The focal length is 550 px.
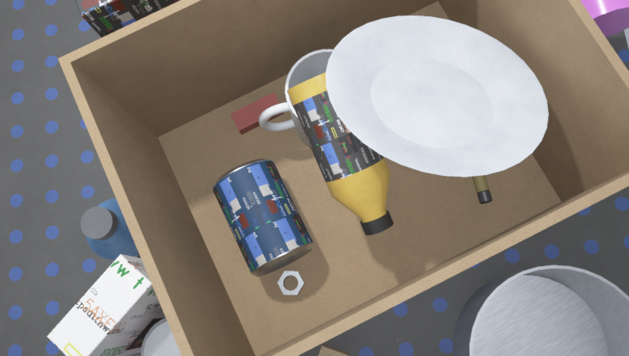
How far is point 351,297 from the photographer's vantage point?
2.019ft

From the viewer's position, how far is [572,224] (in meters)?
0.622

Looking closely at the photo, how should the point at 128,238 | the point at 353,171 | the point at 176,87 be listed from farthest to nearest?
the point at 176,87
the point at 128,238
the point at 353,171

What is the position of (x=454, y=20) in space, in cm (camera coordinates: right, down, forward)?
(16.9, -19.1, 66.8)

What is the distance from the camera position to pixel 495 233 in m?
0.621

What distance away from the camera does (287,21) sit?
56.0 centimetres

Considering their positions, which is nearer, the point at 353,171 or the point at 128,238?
the point at 353,171

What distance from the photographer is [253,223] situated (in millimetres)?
566

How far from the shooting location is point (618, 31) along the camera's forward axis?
551mm

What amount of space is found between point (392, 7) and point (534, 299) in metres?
0.366

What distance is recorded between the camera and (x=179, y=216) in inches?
22.56

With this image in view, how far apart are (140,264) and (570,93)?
0.418 meters

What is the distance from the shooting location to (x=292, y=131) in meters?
0.661

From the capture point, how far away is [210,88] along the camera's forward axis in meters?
0.617

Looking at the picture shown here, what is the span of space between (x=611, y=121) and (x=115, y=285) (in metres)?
0.439

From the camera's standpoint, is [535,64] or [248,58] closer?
[535,64]

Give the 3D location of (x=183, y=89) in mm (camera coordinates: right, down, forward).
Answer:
(-140, -95, 590)

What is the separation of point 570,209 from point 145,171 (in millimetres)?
370

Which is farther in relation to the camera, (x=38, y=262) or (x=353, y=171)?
(x=38, y=262)

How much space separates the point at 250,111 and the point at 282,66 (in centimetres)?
6.6

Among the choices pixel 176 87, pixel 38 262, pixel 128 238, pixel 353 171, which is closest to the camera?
pixel 353 171

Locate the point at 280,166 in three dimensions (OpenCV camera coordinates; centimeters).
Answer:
(-4.1, -1.4, 65.2)

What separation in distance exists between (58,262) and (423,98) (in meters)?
0.457
